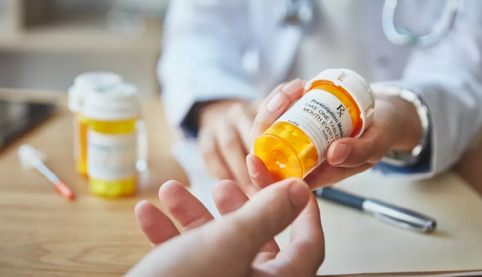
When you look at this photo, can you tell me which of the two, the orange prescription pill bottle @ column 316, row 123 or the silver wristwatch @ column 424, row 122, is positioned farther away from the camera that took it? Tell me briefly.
The silver wristwatch, by depth.

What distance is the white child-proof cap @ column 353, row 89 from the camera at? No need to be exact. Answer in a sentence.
The white child-proof cap @ column 353, row 89 sits about 443 mm away.

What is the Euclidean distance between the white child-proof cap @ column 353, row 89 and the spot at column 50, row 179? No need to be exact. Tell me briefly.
Roughly 285 mm.

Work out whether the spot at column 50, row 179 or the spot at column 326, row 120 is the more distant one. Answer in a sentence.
I think the spot at column 50, row 179.

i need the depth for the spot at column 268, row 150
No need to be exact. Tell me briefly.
433 mm.

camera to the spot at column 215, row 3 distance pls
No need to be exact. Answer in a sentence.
The camera is 794 mm from the spot at column 215, row 3.

